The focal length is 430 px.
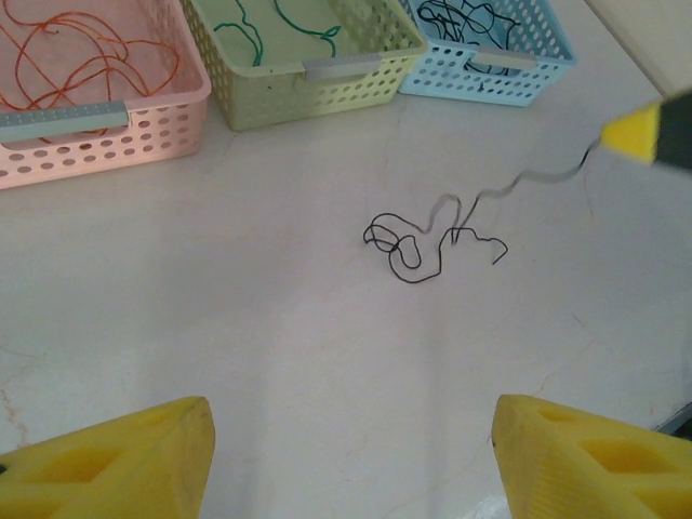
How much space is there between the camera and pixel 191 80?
1.147 ft

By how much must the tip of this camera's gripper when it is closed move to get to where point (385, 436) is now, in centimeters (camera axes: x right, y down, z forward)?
(2.9, 10.4, 23.8)

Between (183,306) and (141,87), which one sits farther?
(141,87)

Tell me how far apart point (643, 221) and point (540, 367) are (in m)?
0.282

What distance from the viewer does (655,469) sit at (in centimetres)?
6.4

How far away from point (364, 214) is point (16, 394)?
303mm

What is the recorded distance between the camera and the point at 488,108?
1.774 ft

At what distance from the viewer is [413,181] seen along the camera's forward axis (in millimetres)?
452

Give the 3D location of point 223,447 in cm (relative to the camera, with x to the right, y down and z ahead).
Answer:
(-8.7, 13.2, 29.7)

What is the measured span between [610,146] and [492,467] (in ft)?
0.856

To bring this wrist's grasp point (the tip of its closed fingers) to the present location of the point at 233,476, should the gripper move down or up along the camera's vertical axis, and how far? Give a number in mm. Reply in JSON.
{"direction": "down", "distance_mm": 115}

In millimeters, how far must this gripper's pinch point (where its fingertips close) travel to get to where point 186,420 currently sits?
35

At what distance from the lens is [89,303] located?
312mm

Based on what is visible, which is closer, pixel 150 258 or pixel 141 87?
pixel 150 258

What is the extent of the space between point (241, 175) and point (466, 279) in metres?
0.237

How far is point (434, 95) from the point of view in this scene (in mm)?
515

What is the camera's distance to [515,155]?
1.698 feet

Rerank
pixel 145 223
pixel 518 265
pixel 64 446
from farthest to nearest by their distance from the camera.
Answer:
1. pixel 518 265
2. pixel 145 223
3. pixel 64 446

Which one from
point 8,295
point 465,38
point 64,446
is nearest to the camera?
point 64,446

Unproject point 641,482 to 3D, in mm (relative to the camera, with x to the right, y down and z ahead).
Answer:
(42, 32, 60)

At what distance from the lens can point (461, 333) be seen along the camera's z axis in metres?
0.390

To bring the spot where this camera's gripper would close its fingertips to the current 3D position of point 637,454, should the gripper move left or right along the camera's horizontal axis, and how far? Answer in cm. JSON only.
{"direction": "right", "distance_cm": 4.7}

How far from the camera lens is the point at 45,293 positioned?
0.306 metres

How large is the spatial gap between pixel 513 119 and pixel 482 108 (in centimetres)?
4.4

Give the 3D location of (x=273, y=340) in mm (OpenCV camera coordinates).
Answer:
(-59, 65, 339)

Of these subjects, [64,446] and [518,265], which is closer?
[64,446]

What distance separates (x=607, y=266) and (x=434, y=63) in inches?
11.85
